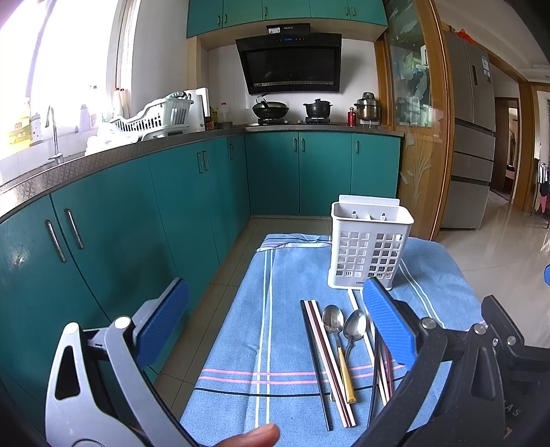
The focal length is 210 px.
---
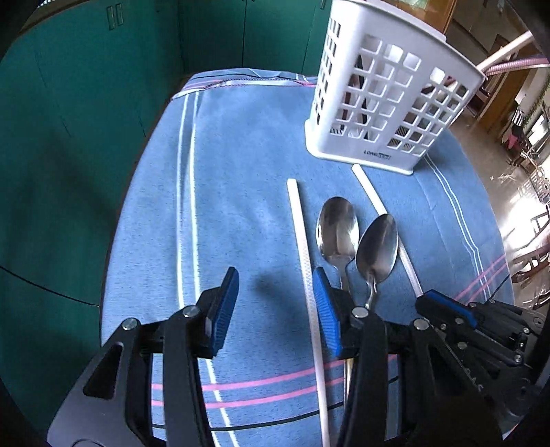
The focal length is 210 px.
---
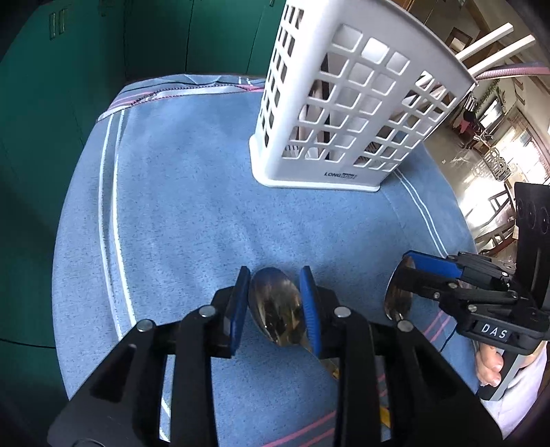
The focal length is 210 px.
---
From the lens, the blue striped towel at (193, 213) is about 14.4 centimeters away.
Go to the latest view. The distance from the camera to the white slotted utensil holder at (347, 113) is 11.5 centimeters.
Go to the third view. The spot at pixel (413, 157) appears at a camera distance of 28.1 centimeters.
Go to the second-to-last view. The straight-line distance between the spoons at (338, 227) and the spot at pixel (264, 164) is 8.9 centimeters.
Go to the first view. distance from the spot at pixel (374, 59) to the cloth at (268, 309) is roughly 240.7 centimeters
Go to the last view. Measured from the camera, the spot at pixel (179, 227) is 13.6 centimeters away.
